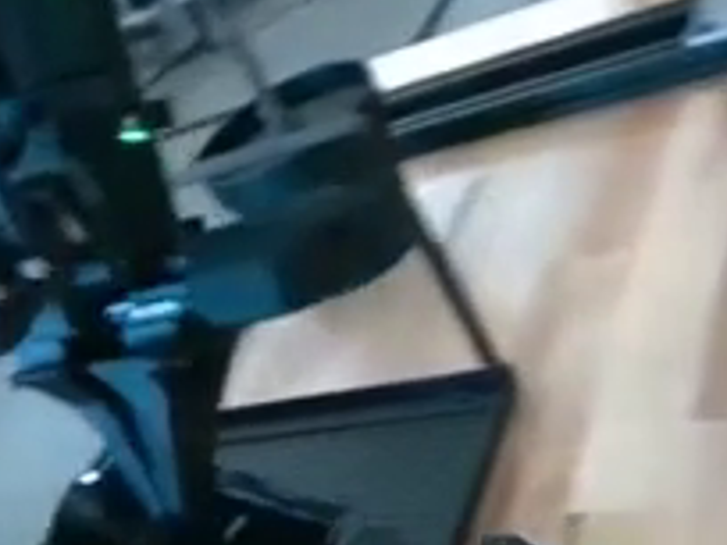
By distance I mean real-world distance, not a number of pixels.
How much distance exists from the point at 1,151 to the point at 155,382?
0.283 feet

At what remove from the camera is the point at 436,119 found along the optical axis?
76.9cm

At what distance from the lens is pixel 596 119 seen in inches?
27.60

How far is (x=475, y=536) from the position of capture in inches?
18.57

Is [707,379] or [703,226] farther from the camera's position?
[703,226]

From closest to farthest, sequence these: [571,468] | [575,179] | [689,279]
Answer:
[571,468] → [689,279] → [575,179]

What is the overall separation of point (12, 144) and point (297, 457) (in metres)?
0.27

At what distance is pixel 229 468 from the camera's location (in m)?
0.59

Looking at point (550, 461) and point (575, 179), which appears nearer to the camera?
point (550, 461)

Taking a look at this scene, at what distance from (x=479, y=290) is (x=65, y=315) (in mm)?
296

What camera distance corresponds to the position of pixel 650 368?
501 mm

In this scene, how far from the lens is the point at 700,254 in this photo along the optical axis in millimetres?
548

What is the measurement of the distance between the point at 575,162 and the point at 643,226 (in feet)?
0.30

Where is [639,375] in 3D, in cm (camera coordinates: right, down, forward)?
(12.0, 4.6, 50.3)

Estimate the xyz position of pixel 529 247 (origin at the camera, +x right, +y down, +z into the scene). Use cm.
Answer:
(8.8, -1.2, 62.4)

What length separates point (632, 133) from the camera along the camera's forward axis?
66.5 centimetres

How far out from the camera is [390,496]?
513 mm

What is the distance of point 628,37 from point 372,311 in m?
0.25

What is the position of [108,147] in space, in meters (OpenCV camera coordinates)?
(-0.080, -0.038, 0.365)

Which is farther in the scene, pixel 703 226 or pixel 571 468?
pixel 703 226

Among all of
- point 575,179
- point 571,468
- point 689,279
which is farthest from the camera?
point 575,179

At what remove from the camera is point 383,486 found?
1.709 feet

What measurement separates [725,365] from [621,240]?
0.12 m
